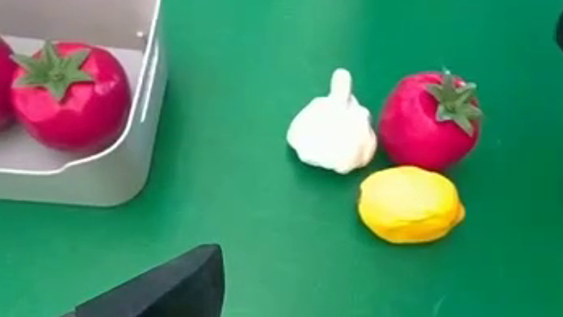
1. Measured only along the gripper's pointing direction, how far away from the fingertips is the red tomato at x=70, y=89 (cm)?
20.5 cm.
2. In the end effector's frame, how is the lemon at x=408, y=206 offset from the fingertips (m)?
0.023 m to the right, 0.068 m down, 0.208 m forward.
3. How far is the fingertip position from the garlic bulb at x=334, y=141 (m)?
0.243 m.
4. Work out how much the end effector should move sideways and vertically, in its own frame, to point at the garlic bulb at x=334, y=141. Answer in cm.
2.4 cm to the left, 3.5 cm down.
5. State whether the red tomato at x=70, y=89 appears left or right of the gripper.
Left.
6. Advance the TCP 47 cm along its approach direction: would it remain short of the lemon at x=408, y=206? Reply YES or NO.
NO.
